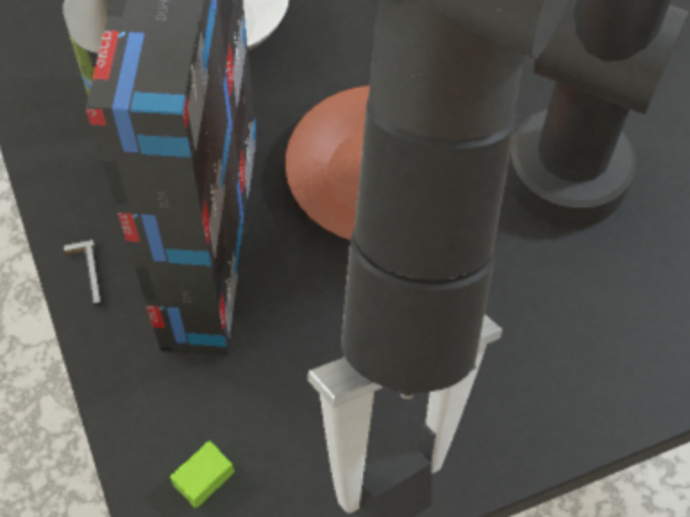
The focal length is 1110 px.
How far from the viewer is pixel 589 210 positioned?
81.8 centimetres

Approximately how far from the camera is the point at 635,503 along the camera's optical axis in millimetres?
1668

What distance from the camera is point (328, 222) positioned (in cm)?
82.1

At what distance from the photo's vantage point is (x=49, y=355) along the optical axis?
177.1 centimetres

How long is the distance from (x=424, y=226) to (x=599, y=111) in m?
0.37

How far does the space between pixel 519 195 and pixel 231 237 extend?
0.748ft

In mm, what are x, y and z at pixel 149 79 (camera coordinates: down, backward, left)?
(-89, -547, 97)

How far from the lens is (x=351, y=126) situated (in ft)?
2.88

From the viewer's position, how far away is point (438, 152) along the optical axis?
15.43 inches

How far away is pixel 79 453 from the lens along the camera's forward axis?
169.3 centimetres

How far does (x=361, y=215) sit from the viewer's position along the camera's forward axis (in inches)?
16.91

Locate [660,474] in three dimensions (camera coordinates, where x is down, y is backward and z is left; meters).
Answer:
(0.323, -1.689, -0.473)

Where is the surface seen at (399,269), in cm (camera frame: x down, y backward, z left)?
(0.4, -42.5, -2.1)

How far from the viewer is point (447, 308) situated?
17.07 inches
